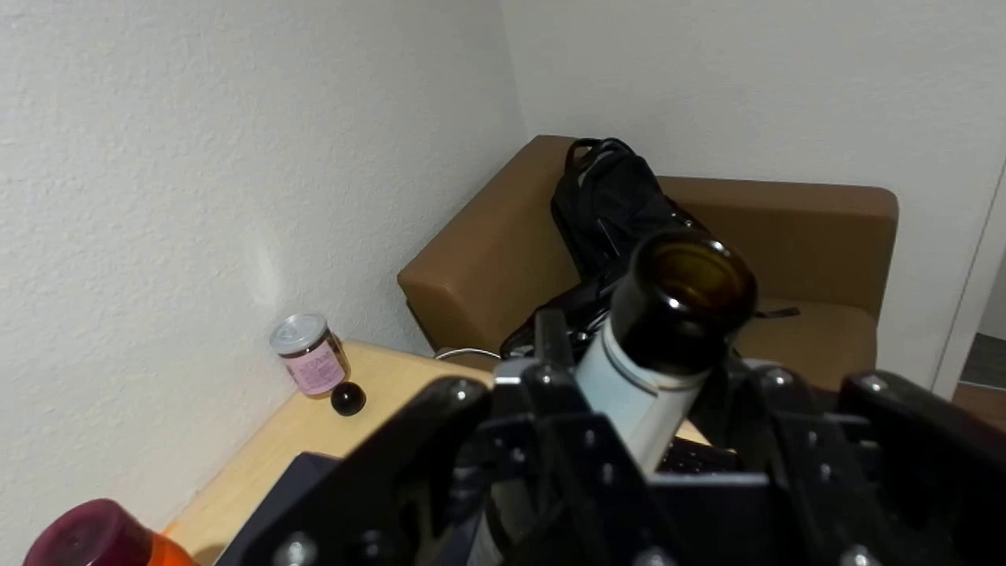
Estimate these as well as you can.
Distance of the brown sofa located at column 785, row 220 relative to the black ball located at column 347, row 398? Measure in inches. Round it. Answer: Going straight from the black ball located at column 347, row 398 to the brown sofa located at column 785, row 220 covers 37 in.
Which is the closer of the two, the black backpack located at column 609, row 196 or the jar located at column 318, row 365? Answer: Weighing the black backpack located at column 609, row 196 against the jar located at column 318, row 365 for camera distance, the nearer is the jar.
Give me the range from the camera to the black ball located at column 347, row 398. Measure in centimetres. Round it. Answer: The z-distance from the camera to the black ball located at column 347, row 398 is 86 cm.
